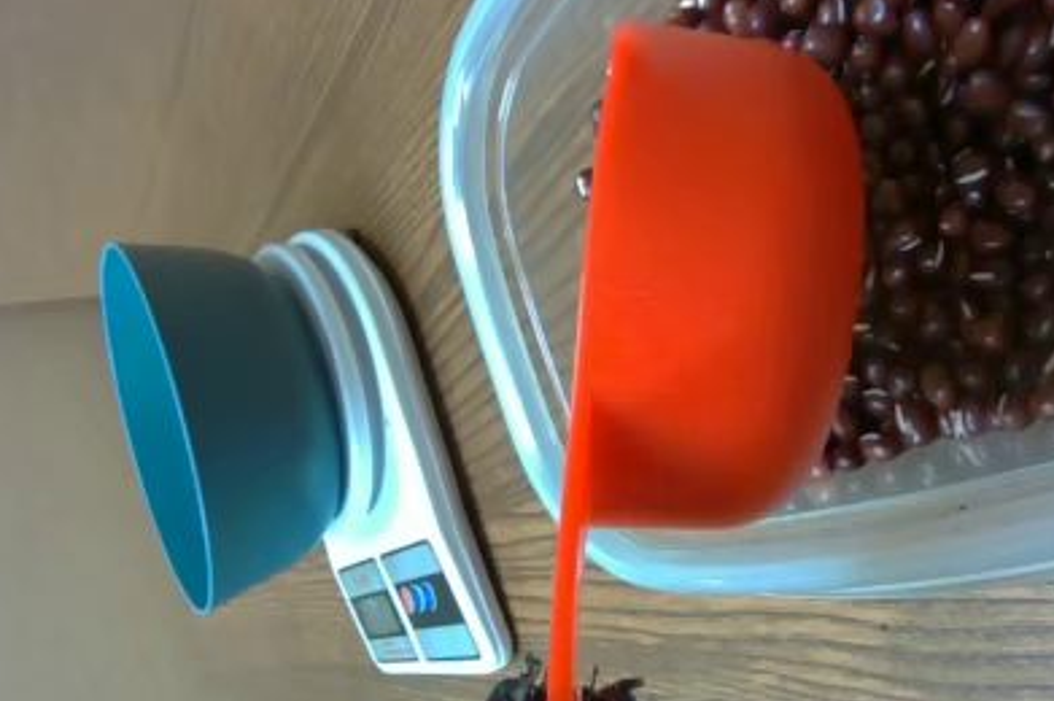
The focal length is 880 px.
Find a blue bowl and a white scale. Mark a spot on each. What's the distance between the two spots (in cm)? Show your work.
Blue bowl: at (225, 384), depth ≈ 32.4 cm
White scale: at (397, 537), depth ≈ 39.6 cm
Difference in the image plane ≈ 8.3 cm
Depth difference = 39.6 − 32.4 = 7.2 cm
Distance = √(difference in the image plane² + depth difference²) = √(8.3² + 7.2²) = 11.0 cm
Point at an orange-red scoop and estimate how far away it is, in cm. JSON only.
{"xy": [721, 273], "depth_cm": 9.3}
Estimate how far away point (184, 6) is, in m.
0.578
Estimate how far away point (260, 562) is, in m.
0.363
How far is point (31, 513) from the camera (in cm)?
105.4
